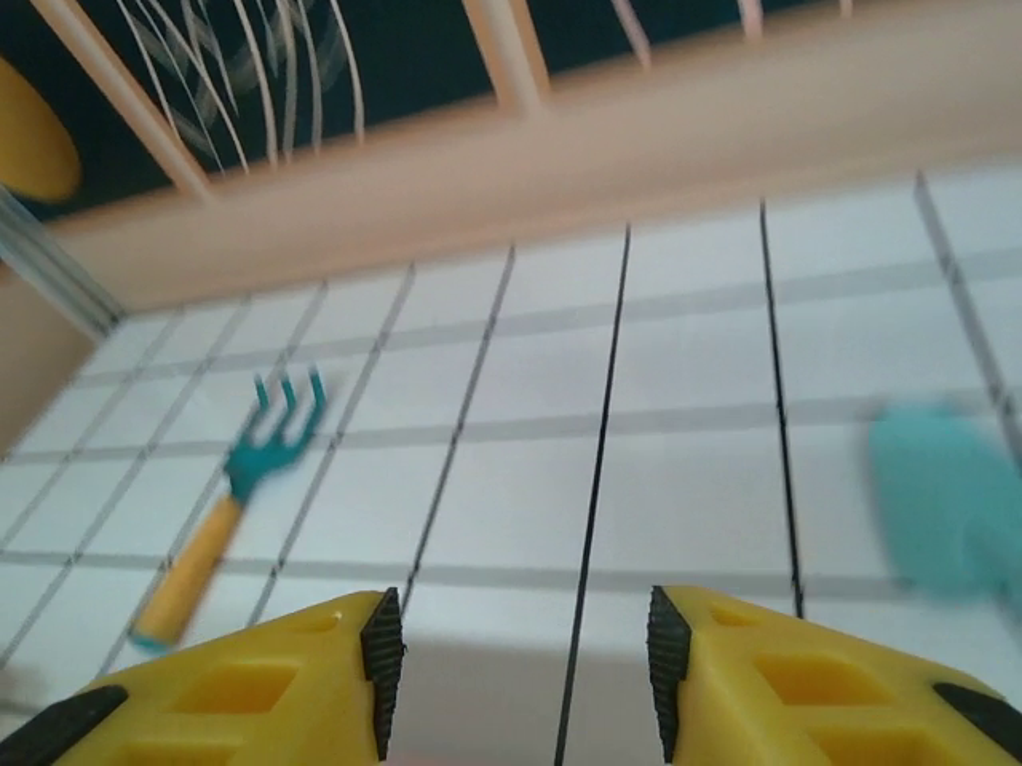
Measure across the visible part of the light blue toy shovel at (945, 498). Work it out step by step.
Actual span: about 8.5 cm
Edge pixels: (945, 407), (945, 596)
Apparent span = 596 - 407 = 189 px
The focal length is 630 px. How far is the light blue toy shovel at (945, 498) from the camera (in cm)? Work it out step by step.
Distance from the camera = focal length * actual span / apparent span = 630 * 8.5 / 189 = 28.3 cm
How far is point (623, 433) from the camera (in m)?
0.373
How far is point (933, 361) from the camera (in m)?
0.333
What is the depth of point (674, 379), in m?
0.387
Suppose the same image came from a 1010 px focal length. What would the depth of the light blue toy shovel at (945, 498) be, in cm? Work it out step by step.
Distance from the camera = focal length * actual span / apparent span = 1010 * 8.5 / 189 = 45.4 cm
